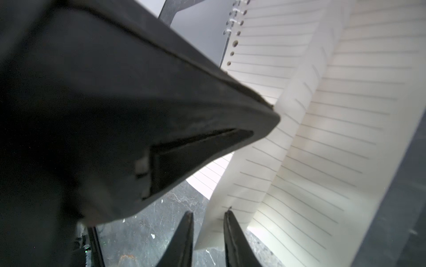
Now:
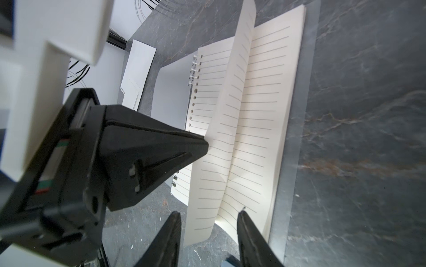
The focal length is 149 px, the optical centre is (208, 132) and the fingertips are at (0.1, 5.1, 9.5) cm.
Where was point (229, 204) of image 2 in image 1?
[276, 210]
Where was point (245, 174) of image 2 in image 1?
[319, 178]
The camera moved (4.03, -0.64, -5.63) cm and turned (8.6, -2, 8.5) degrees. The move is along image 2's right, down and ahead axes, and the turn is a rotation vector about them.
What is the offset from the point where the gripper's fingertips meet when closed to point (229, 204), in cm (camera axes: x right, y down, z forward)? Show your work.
Match in image 1: (276, 210)
Lens distortion: small
Corrected for the turn = (276, 210) rotated by (-8.6, 2, -8.5) degrees = (303, 230)
Disparity in x = 303 - 229 = 74 px
Pixels from centre = 303 - 208 = 95 px
Depth = (focal length · move right - pixels from centre · move ahead) / disparity = (149 · 4.03 - 95 · (-5.63)) / 74 = (600.47 - (-534.85)) / 74 = 1135.32 / 74 = 15.3 cm
Right of the camera ≈ 2.2 cm
Down from the camera ≈ 6.9 cm
Offset = (right, down, depth) - fingertips = (2.2, 6.9, 15.3) - (0.1, 5.1, 9.5) = (2.1, 1.8, 5.8) cm
Would closing now pinch that exact spot? no
